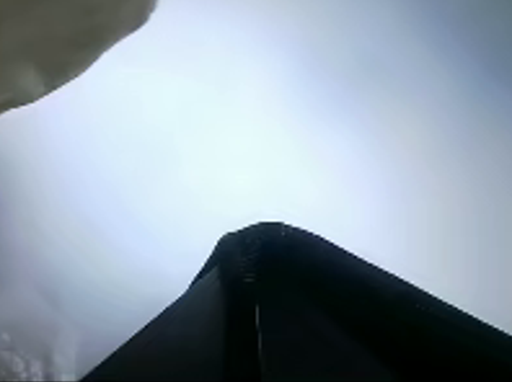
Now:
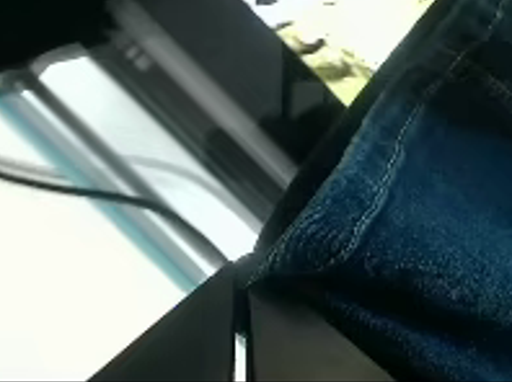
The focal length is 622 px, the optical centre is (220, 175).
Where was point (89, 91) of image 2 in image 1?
out of view
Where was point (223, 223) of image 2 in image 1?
out of view
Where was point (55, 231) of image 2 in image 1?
out of view
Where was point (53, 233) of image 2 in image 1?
out of view
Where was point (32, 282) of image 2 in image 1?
out of view
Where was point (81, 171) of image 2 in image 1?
out of view
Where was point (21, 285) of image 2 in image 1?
out of view
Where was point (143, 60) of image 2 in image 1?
out of view
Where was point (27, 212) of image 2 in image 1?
out of view
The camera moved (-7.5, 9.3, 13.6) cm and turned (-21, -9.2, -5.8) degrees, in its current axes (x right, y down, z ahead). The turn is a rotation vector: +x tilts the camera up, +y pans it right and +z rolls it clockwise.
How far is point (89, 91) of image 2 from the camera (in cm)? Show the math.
In image 1: out of view, so can't triangulate
Depth ≈ 29.9 cm
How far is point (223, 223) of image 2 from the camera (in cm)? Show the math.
In image 1: out of view, so can't triangulate
Depth ≈ 30.1 cm
